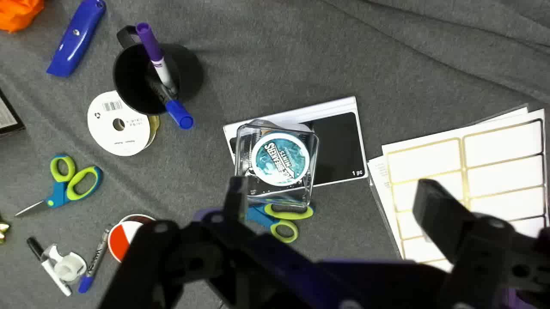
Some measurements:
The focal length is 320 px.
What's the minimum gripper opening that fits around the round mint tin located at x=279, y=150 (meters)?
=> I'd say 0.076 meters.
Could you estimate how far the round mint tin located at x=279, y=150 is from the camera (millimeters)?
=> That's 405 millimeters.
